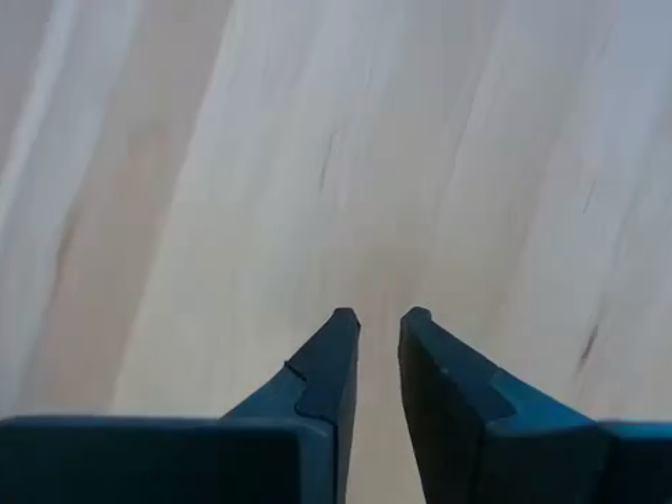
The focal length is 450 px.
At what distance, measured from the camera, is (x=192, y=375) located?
0.240 metres

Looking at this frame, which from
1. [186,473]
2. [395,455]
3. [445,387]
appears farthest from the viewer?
[395,455]

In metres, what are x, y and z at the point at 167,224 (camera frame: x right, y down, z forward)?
(-0.091, -0.015, 0.243)

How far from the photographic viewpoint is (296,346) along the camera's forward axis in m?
0.240

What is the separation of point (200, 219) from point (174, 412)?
0.343 ft

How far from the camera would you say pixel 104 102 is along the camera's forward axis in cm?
24.5

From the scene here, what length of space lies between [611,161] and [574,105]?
1.40 inches

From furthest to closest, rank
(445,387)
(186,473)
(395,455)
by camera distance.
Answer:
(395,455) → (445,387) → (186,473)

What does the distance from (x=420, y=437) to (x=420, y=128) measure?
190 millimetres

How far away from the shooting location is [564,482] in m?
0.040

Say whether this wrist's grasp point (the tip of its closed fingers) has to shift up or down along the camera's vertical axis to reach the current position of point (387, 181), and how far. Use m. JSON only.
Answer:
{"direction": "up", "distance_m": 0.058}

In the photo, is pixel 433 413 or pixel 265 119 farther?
pixel 265 119

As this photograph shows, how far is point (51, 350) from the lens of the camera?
242 millimetres

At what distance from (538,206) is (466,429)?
205mm

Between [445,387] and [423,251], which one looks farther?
[423,251]

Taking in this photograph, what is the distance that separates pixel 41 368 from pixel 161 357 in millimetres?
67

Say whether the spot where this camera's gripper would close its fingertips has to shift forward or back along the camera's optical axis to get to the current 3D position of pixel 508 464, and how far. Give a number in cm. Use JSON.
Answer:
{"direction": "back", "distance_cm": 5.8}

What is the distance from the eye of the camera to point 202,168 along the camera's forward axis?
9.58 inches

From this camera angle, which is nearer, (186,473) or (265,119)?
(186,473)

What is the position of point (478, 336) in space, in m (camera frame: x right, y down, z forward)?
(0.075, 0.045, 0.239)

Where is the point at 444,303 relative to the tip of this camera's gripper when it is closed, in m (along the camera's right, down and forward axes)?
(0.048, 0.007, 0.131)

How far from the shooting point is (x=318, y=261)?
241 mm

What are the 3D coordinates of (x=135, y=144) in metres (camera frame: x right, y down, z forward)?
(-0.109, -0.058, 0.244)

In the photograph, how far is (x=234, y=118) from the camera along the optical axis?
24.4cm

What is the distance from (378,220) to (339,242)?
0.024m

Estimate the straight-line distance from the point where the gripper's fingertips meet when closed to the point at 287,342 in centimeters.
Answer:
13.8

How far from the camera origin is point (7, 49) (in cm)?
24.6
